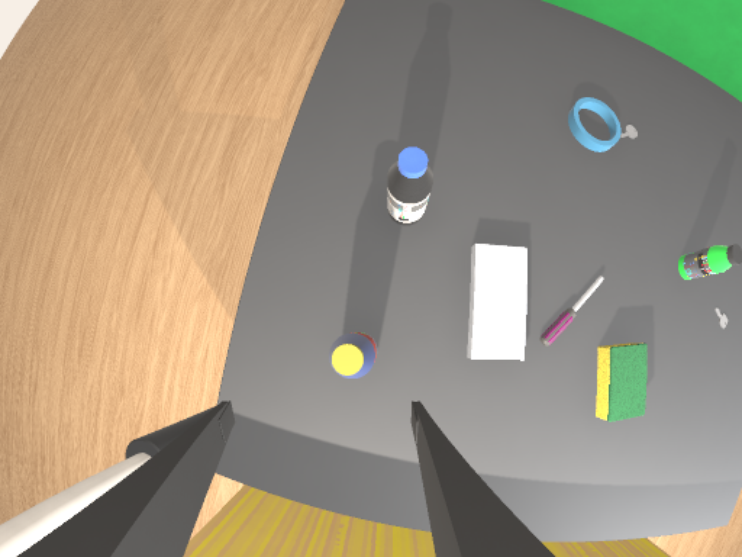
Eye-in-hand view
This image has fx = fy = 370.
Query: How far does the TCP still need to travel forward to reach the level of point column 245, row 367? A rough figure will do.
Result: roughly 331mm
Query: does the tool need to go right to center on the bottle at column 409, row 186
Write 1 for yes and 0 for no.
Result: 1
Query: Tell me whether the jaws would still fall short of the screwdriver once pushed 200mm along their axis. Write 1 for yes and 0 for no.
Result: 1
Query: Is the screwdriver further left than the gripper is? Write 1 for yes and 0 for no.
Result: 0
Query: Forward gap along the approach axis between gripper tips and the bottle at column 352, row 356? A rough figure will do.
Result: roughly 194mm
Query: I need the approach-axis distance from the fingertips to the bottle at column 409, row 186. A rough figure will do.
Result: roughly 269mm
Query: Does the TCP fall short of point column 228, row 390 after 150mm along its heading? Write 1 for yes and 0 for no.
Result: 1
